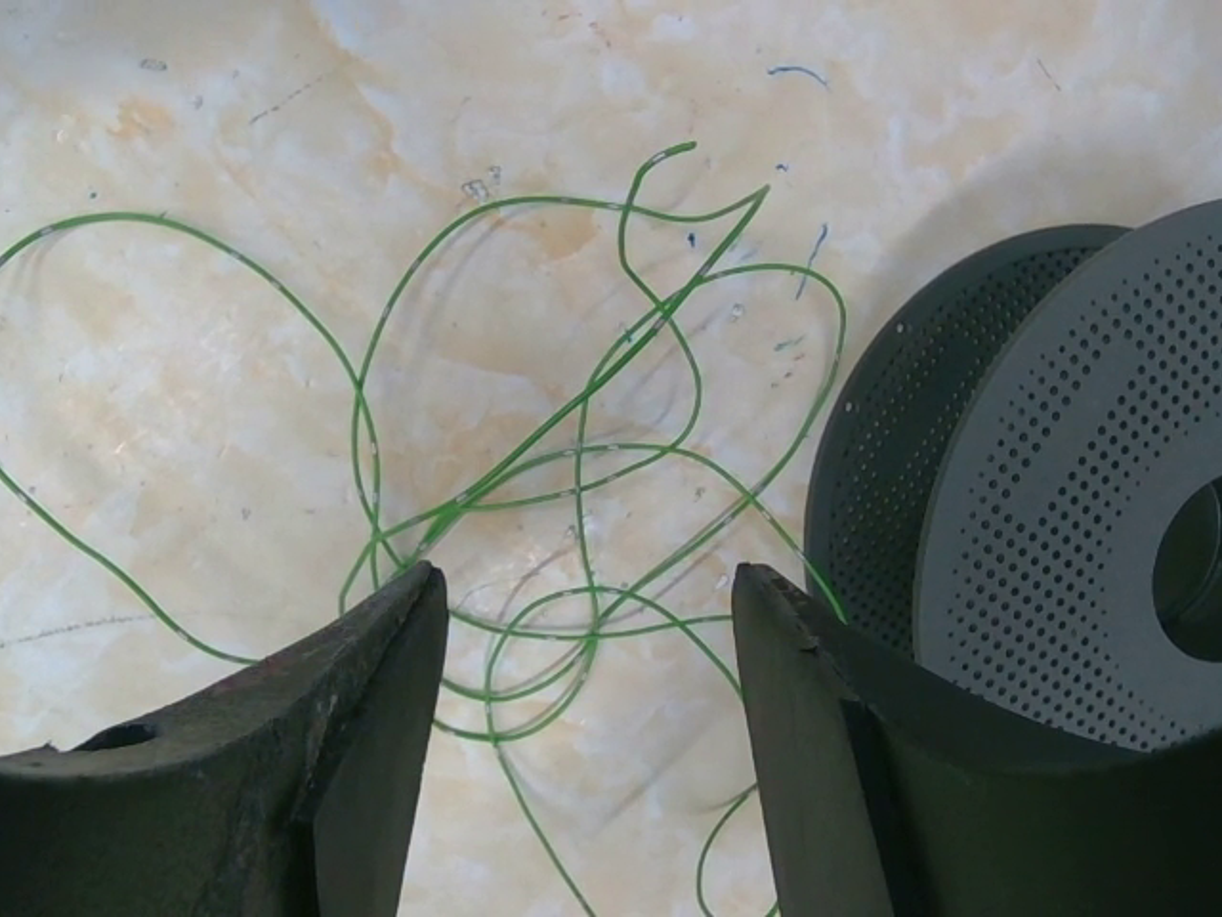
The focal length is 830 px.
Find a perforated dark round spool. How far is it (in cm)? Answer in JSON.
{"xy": [921, 367], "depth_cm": 26.5}
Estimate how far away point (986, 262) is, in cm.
26.6
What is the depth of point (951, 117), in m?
0.257
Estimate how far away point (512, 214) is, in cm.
23.4
